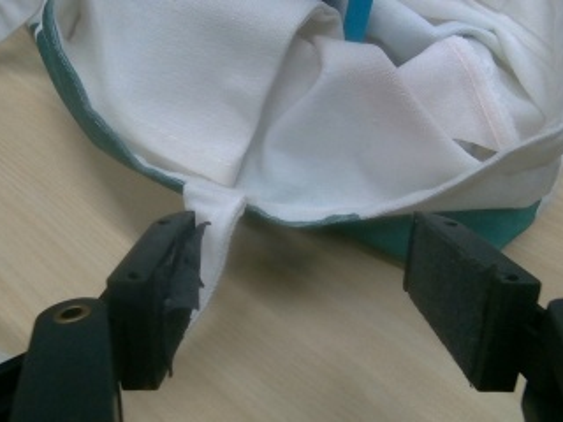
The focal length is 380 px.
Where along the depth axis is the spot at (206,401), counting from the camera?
Somewhere near 5.7 in.
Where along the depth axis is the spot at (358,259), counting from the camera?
Somewhere near 7.0 in.
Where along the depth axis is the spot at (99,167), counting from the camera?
Somewhere near 8.1 in.
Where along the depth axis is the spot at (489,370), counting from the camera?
Somewhere near 2.9 in.
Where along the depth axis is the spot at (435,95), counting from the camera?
Somewhere near 6.9 in.
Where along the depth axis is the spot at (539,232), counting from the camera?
Somewhere near 7.3 in.
